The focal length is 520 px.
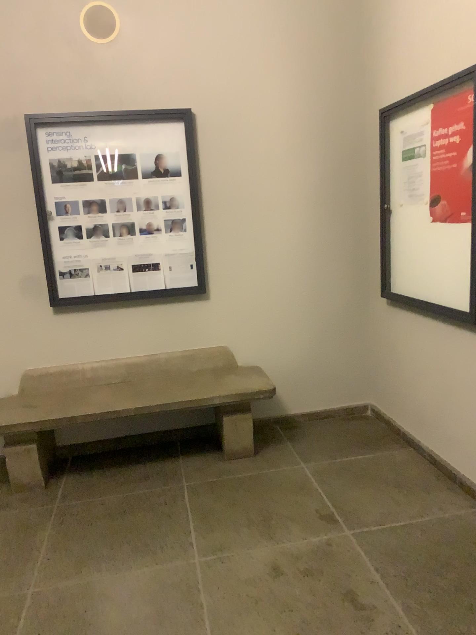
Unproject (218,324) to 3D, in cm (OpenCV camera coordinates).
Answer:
(-12, 10, 347)

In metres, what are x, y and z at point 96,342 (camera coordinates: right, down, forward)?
(-0.89, 0.20, 3.35)

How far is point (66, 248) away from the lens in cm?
321

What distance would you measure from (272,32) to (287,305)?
1.70 meters

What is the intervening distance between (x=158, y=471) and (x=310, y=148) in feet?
7.24

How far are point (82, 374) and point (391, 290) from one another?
202 centimetres

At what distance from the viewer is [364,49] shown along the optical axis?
332 cm

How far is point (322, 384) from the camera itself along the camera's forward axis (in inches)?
144

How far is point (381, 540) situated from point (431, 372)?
100cm

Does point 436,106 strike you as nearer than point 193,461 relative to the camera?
Yes

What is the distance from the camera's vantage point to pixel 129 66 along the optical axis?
311cm

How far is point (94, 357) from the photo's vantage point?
11.0 feet

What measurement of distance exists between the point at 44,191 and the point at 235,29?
1506mm

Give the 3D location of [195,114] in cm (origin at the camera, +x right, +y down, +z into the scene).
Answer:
(-25, -120, 322)

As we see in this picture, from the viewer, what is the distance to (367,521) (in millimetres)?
2430

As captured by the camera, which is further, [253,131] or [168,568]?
[253,131]

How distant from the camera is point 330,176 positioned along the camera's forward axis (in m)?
3.43

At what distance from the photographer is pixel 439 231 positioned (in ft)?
8.80

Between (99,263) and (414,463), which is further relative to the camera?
(99,263)

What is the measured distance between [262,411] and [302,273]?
100 cm

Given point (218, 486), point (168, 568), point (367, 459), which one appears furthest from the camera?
point (367, 459)

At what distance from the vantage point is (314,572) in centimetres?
211

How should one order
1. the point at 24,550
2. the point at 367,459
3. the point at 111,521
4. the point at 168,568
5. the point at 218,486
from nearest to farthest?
the point at 168,568 < the point at 24,550 < the point at 111,521 < the point at 218,486 < the point at 367,459
